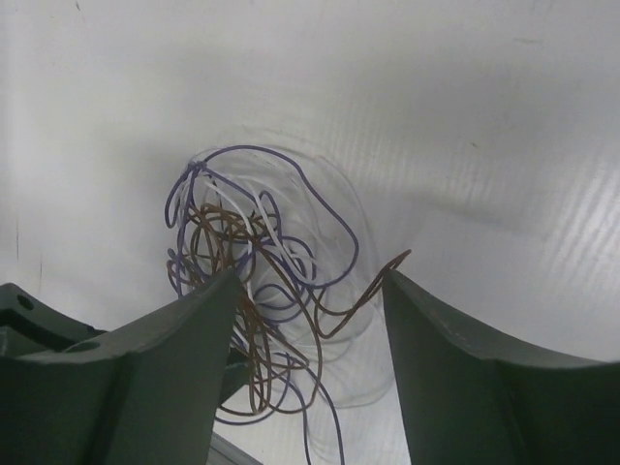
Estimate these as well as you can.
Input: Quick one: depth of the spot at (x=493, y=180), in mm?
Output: 170 mm
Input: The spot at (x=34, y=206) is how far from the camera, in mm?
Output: 328 mm
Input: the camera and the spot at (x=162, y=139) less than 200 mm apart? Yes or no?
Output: no
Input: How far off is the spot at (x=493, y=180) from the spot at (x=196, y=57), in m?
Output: 0.187 m
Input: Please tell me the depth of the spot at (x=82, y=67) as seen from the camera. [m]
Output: 0.281 m
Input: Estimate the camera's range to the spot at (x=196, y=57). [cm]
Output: 23.5 cm
